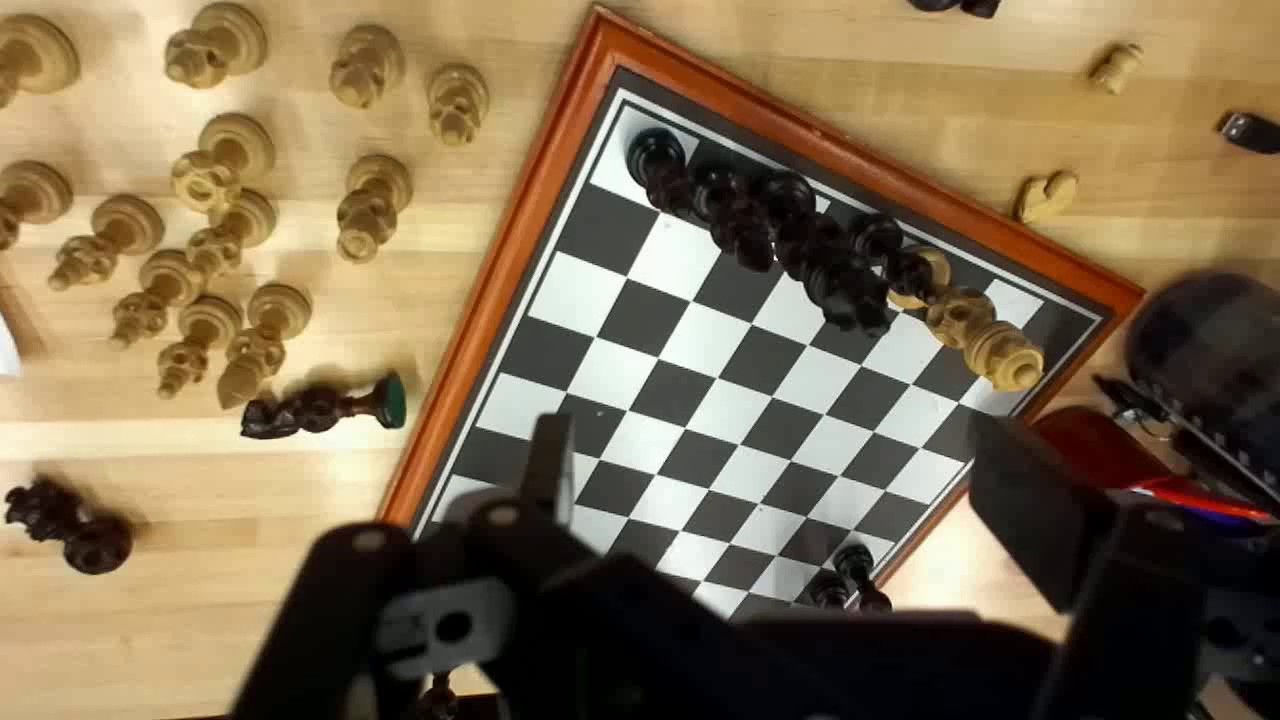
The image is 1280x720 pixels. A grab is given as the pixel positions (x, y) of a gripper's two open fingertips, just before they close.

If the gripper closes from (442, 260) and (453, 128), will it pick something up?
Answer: No

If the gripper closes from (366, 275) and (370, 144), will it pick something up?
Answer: Yes

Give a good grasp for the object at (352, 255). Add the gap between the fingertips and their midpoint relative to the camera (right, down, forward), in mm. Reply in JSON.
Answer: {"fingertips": [[348, 148], [383, 276]], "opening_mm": 59, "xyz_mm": [-119, -63, 319]}

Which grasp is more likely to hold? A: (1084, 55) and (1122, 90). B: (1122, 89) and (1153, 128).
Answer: A

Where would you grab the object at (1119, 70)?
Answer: [[1094, 44], [1128, 85]]

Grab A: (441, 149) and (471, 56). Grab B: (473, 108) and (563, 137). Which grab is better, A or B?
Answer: A

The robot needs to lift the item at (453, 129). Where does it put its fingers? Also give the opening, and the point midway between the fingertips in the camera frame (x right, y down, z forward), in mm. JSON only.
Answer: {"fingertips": [[409, 90], [504, 119]], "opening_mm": 41, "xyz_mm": [-80, -112, 321]}

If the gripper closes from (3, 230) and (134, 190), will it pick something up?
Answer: No

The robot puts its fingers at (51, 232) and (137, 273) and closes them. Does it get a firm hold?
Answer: Yes

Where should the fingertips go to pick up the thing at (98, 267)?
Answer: [[32, 263], [163, 237]]

